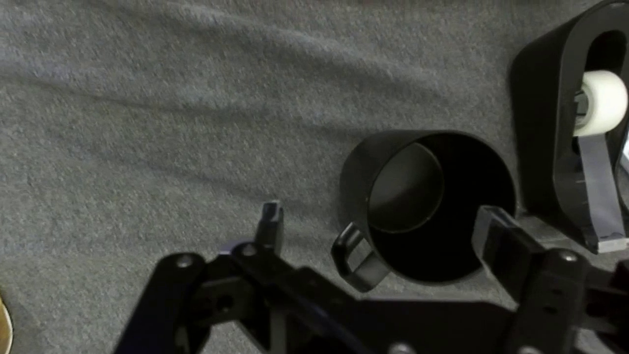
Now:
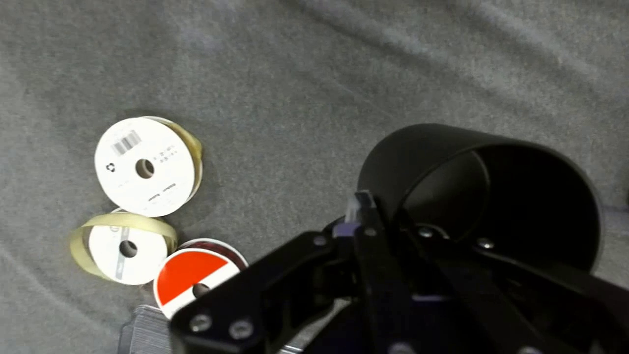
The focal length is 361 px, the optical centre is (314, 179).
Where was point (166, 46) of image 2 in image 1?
out of view
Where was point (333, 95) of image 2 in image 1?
[146, 179]
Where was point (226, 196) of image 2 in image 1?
[56, 337]
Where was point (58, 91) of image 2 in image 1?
out of view
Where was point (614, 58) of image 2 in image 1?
[450, 55]
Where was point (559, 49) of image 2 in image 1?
[387, 60]
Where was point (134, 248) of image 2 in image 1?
out of view
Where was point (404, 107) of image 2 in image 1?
[236, 170]
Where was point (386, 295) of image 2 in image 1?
on the gripper
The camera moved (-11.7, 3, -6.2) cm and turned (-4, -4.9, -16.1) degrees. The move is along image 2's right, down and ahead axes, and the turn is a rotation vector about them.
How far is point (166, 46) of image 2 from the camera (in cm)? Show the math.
Same point in image 1: out of view, so can't triangulate
Estimated depth ≈ 34.7 cm
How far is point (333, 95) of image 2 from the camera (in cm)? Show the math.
Same point in image 1: (146, 179)
Lens distortion: small
Without the rotation = (146, 179) rotated by (4, 4.9, 16.1) degrees = (191, 113)
Parallax in x = 191 - 333 = -142 px
Pixels from centre = 191 - 314 = -123 px
Depth = (focal length × move right - pixels from centre × move ahead) / parallax = (361 × (-11.7) - (-123) × (-6.2)) / (-142) = (-4223.7 - 762.6) / (-142) = -4986.3 / (-142) = 35.1 cm
